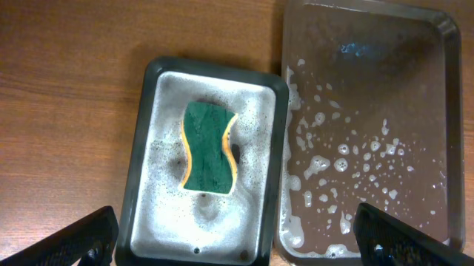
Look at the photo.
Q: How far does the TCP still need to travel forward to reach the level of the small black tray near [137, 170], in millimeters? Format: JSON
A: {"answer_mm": 191}
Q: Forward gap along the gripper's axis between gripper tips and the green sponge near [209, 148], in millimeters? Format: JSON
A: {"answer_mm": 199}
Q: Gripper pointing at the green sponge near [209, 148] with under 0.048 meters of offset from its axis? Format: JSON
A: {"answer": false}
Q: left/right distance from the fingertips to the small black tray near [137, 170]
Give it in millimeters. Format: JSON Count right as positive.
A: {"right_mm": -131}
